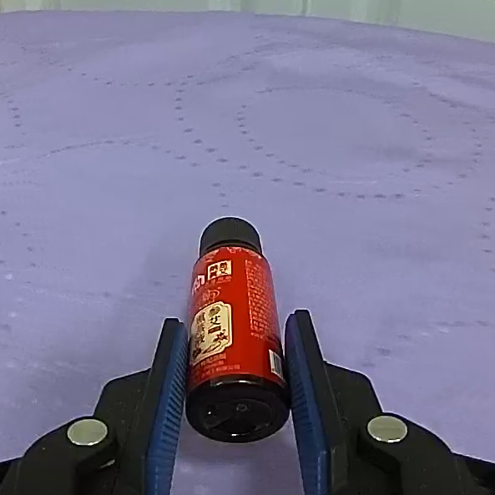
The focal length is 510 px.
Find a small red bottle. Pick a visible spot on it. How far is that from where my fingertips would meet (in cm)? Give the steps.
Where the fingertips would meet: at (234, 339), depth: about 13.1 cm
Small red bottle: at (234, 315), depth: about 11.9 cm
Ahead = object depth - fingertip depth = 11.9 - 13.1 = -1.2 cm
Right of the fingertips: about 0.0 cm
Down from the fingertips: about -0.9 cm
Straight-line distance = sqrt(ahead^2 + right^2 + down^2) = sqrt((-1.2)^2 + 0.0^2 + (-0.9)^2) = 1.5 cm
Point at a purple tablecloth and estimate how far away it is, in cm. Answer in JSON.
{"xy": [145, 148], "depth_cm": 24.1}
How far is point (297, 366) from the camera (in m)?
0.100
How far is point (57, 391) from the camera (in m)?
0.146
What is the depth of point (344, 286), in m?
0.183
